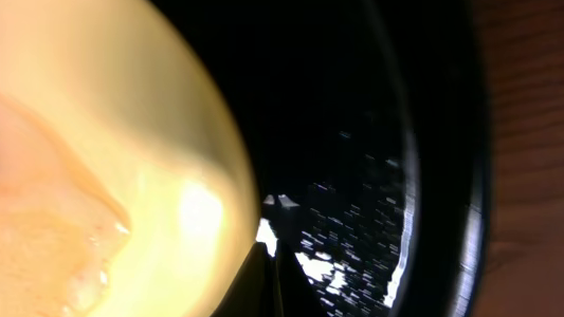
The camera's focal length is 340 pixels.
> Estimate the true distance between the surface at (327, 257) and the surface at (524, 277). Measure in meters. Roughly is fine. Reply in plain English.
Measured in 3D, the distance from the surface at (327, 257) to the surface at (524, 277) is 0.08 meters.
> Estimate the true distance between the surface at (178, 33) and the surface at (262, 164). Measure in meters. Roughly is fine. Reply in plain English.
Measured in 3D, the distance from the surface at (178, 33) to the surface at (262, 164) is 0.05 meters.
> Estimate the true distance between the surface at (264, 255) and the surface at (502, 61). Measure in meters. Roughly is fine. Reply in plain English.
Measured in 3D, the distance from the surface at (264, 255) to the surface at (502, 61) is 0.10 meters.
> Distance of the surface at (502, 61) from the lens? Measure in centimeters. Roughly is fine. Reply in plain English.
The surface at (502, 61) lies at roughly 11 centimeters from the camera.
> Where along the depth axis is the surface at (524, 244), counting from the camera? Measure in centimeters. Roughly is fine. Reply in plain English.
Along the camera's viewing axis, the surface at (524, 244) is 13 centimeters out.
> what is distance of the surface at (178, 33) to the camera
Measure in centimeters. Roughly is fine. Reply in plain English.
Along the camera's viewing axis, the surface at (178, 33) is 10 centimeters out.
